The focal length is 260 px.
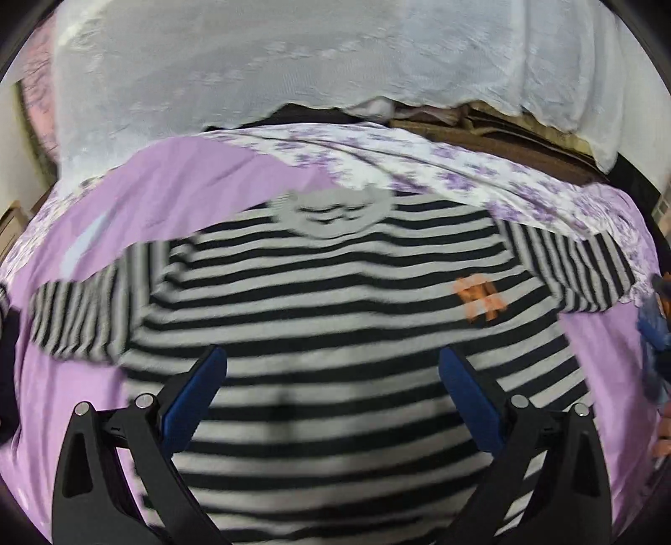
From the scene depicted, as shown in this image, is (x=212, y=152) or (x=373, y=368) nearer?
(x=373, y=368)

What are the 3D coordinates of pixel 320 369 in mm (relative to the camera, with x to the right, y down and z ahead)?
(-9, 67, 174)

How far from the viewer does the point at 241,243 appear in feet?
0.886

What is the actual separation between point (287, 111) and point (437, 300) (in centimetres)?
56.6

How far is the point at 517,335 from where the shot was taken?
18.4cm

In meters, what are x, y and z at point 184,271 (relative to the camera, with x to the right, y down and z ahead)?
(-0.162, -0.004, 0.249)

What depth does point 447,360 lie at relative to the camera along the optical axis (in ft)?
0.331

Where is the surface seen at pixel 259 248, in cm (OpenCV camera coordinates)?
(-7.6, -2.7, 26.2)

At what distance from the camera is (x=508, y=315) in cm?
19.7

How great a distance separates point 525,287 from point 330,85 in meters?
0.556

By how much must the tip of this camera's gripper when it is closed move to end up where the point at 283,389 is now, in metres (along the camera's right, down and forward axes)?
(-0.034, 0.045, 0.034)

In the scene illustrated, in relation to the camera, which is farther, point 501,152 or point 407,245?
point 501,152

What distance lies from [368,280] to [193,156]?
1.451 feet

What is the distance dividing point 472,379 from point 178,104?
0.804 m

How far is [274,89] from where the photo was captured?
492 mm

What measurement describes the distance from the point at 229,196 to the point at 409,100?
432 mm

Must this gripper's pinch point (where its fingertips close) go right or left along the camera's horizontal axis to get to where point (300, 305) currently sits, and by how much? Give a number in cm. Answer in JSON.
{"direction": "left", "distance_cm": 2.6}

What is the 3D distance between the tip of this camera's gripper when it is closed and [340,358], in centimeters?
5.5

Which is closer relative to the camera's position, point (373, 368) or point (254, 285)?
point (373, 368)

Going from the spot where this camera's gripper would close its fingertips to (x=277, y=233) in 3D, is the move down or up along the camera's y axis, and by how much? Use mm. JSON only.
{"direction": "up", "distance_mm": 81}

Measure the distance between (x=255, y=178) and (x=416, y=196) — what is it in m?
0.242

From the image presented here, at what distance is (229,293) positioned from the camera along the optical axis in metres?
0.223

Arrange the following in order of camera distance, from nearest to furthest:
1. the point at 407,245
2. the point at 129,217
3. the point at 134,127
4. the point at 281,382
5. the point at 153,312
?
the point at 281,382 → the point at 153,312 → the point at 407,245 → the point at 129,217 → the point at 134,127

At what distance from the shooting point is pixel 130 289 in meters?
0.217

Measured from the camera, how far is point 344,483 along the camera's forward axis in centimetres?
12.0

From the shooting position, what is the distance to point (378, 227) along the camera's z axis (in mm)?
280

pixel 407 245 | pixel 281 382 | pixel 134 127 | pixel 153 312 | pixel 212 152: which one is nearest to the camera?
pixel 281 382
